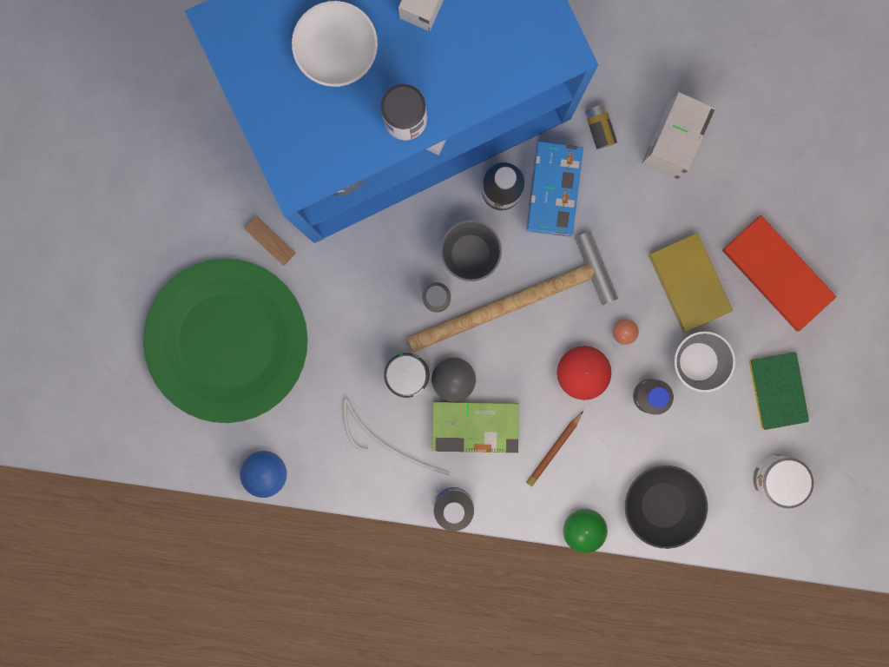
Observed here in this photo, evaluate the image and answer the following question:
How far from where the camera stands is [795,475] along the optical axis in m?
3.13

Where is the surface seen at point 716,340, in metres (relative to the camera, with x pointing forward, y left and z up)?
(3.191, -0.403, -0.011)

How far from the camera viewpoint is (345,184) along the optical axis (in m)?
2.65

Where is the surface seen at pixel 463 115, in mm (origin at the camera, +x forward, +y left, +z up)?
(2651, -23, 268)

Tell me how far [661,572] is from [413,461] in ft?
3.21

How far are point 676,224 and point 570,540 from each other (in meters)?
0.50

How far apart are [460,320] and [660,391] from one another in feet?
1.07

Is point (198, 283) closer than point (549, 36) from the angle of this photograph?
No

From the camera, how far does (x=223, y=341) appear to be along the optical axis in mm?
3245

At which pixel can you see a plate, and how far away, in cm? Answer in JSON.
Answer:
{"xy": [225, 340], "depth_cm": 324.5}

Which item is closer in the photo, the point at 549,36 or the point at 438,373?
the point at 549,36

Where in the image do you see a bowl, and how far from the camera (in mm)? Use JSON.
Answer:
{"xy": [334, 43], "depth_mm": 2648}

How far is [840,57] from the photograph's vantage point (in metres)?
3.25

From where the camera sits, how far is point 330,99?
2651 mm

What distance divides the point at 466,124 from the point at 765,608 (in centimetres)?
171.3

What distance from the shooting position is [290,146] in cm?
265.1

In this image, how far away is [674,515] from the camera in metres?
3.24

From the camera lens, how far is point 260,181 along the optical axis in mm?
3252
